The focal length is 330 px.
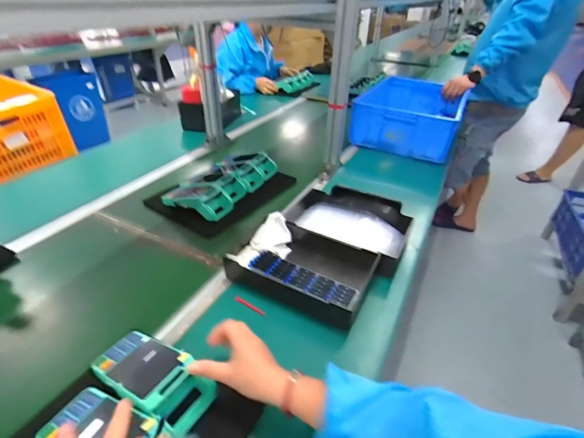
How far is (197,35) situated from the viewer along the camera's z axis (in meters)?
1.000

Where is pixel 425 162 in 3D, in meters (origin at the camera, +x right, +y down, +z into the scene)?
(0.437, -0.186, 1.088)

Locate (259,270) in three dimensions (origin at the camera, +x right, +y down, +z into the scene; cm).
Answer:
(-5.9, 9.5, 61.5)

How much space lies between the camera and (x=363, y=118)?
1116mm

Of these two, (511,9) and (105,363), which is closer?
(105,363)

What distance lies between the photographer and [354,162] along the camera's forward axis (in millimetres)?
1193

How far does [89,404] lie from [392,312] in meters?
0.509

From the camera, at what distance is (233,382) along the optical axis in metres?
0.397

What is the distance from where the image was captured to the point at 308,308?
55.8cm

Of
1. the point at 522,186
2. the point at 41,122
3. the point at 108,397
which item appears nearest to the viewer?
the point at 108,397

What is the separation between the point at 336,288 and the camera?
0.585m

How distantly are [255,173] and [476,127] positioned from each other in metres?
1.177

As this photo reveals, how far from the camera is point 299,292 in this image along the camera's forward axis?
0.560 metres

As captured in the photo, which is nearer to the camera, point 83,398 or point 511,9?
point 83,398

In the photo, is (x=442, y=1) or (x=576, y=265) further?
(x=442, y=1)

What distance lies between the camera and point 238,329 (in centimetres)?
43.4

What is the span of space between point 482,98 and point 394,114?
2.121 feet

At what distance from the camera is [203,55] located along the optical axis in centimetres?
101.9

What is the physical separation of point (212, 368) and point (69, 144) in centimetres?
160.2

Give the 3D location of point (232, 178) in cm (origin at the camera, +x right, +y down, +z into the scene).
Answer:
(-15.6, -10.7, 87.1)

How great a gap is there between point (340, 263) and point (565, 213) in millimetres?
1478

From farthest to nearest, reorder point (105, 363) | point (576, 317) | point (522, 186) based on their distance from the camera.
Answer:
1. point (522, 186)
2. point (576, 317)
3. point (105, 363)

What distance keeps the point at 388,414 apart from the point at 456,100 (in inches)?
53.85
